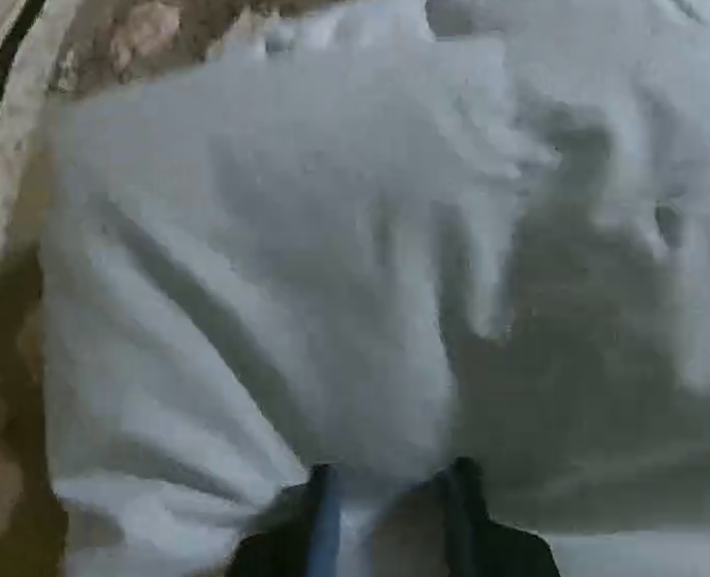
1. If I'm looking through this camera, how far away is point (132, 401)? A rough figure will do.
5 inches
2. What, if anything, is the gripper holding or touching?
A pale, wrinkled fabric item
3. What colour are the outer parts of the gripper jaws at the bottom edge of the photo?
Black
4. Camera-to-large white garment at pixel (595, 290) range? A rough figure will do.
5 inches
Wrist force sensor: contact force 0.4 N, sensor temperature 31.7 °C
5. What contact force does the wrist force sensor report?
The wrist force sensor reports a contact force of 0.4 N.
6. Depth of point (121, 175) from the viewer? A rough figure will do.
6 inches
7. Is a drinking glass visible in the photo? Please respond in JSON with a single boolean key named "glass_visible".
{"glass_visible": false}
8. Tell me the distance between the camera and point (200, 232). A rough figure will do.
5 inches
